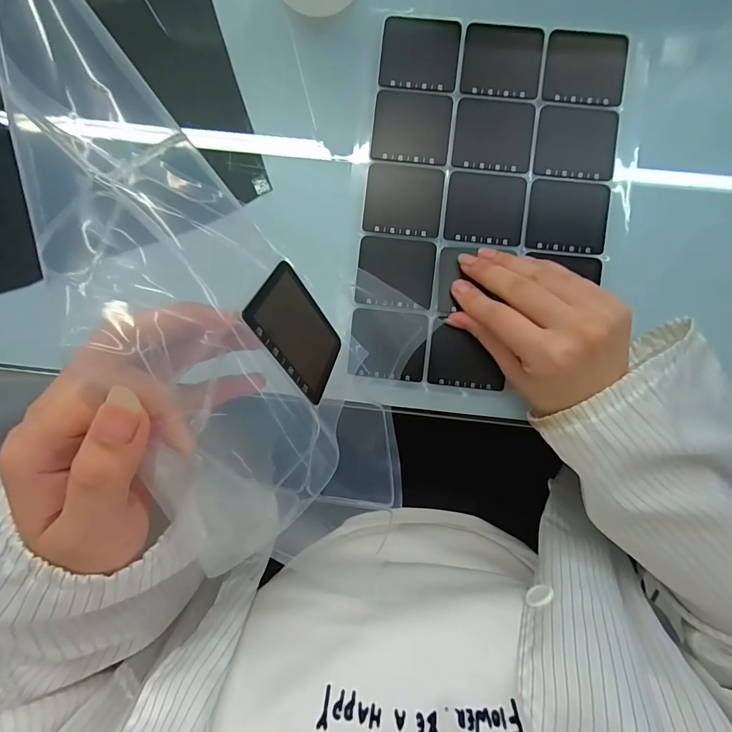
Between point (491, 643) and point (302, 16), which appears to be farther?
point (302, 16)

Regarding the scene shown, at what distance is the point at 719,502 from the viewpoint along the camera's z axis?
0.775 feet

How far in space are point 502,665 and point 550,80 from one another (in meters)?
0.37

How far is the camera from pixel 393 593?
256mm

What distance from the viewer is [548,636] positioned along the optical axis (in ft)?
0.72

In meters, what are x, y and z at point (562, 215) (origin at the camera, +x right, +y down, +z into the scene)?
(0.141, -0.108, 0.287)

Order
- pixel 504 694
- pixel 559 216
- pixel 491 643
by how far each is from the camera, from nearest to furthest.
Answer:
pixel 504 694, pixel 491 643, pixel 559 216

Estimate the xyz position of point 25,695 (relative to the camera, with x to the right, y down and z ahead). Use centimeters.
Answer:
(-18.0, 17.4, 21.1)

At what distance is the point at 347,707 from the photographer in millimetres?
188

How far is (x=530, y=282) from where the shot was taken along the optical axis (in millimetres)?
242

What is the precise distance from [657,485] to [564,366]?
9.4 cm

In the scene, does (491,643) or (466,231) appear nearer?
(491,643)

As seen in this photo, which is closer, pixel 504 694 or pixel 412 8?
pixel 504 694

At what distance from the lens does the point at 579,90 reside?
28.4 cm

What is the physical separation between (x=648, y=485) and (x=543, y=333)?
109 millimetres

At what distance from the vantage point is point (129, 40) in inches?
18.99

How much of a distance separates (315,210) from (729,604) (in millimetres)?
364

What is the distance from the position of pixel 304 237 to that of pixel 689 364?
0.889ft

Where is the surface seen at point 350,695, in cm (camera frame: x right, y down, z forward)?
(-0.8, 15.9, 19.2)

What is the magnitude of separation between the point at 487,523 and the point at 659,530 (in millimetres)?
156

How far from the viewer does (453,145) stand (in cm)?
28.9

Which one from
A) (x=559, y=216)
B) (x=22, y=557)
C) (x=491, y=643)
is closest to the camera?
(x=22, y=557)

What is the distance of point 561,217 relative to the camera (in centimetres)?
28.7
